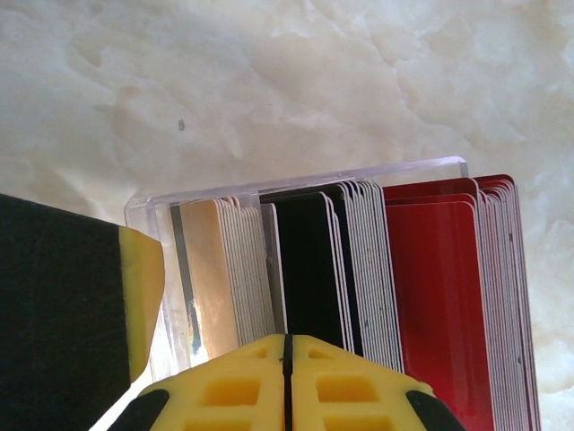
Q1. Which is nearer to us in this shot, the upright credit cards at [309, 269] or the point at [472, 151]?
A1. the upright credit cards at [309, 269]

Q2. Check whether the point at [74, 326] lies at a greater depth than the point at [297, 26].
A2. no

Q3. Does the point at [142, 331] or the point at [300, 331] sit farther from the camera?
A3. the point at [300, 331]

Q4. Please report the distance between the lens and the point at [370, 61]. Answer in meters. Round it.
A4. 0.17 metres

